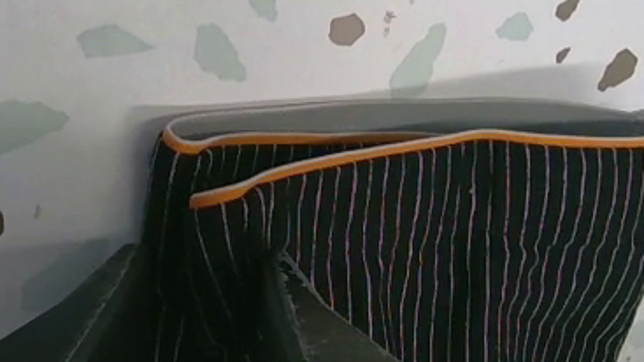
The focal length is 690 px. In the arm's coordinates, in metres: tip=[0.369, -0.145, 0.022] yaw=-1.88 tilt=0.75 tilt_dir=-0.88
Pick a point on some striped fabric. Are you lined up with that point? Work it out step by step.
Striped fabric: pixel (483, 236)
Where the gripper would land if lowered vertically: (205, 262)
Gap right in the image ≈ 0.081 m
Gap up in the image ≈ -0.006 m, after correcting for the viewing angle (in raw pixels, the point is above the landing spot)
Image right, in the arm's axes = (cos(yaw), sin(yaw)) = (cos(-1.88), sin(-1.88)) = (-0.304, -0.953)
Image up, in the arm's axes = (-sin(yaw), cos(yaw)) = (0.953, -0.304)
Move = gap right × image right + gap up × image up = 0.081 × (-0.304, -0.953) + (-0.006) × (0.953, -0.304) = (-0.030, -0.075) m
Goal = tip + move = (0.369, -0.145) + (-0.030, -0.075) = (0.339, -0.220) m
Distance to move = √((-0.030)² + (-0.075)²) = 0.081 m
Lined up (within 0.02 m)? 0.081 ≥ 0.02, so no
